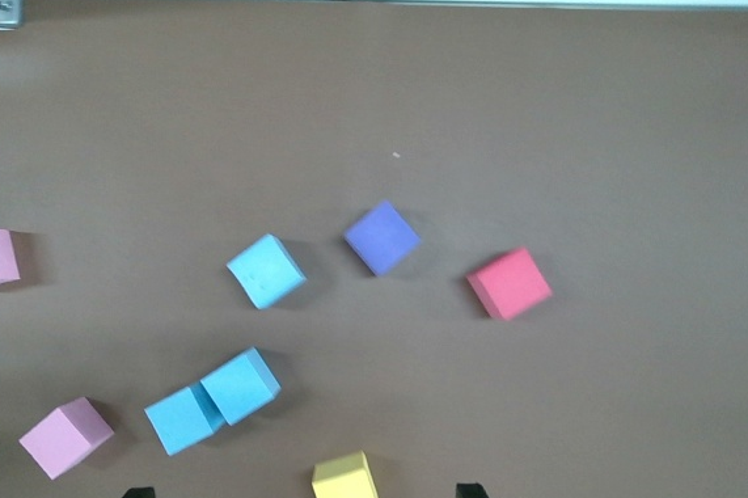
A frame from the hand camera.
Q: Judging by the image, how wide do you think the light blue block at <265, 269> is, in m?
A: ~0.063 meters
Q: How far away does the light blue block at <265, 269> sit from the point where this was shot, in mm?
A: ~561 millimeters
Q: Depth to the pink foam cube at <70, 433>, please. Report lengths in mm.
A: ~570 millimeters
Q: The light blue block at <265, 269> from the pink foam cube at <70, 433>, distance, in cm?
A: ~29.0 centimeters
